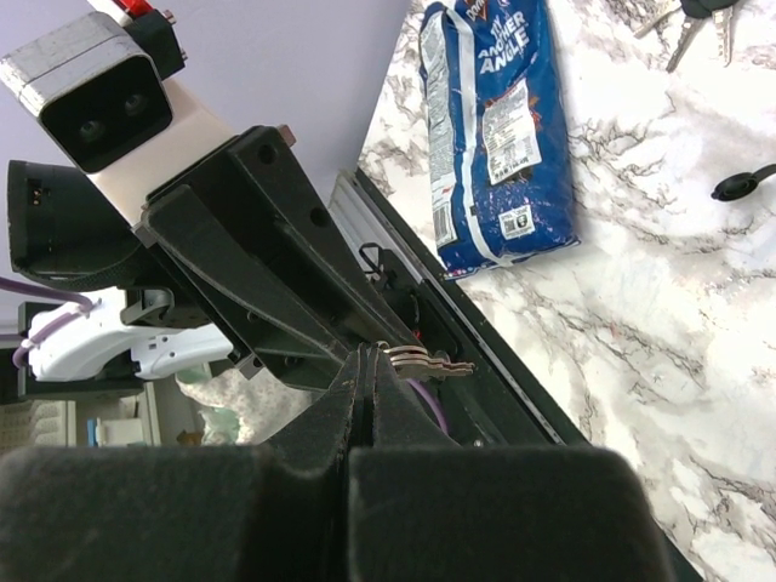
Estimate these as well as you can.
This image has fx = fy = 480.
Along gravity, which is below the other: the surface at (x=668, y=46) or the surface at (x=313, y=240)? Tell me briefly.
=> It's the surface at (x=668, y=46).
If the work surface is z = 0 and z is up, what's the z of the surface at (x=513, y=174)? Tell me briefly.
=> Its height is 4.7 cm.
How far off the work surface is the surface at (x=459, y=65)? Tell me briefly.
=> Its height is 3.8 cm.
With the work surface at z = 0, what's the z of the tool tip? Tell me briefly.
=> I'd estimate 28.9 cm.
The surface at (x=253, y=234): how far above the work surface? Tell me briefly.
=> It's 30.4 cm up.
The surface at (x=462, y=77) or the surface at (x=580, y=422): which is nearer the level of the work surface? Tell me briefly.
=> It's the surface at (x=580, y=422).
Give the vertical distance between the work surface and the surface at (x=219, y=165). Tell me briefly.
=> Its height is 31.7 cm.
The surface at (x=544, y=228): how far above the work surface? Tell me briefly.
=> It's 4.2 cm up.
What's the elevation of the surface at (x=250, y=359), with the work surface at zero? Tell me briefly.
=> Its height is 29.8 cm.
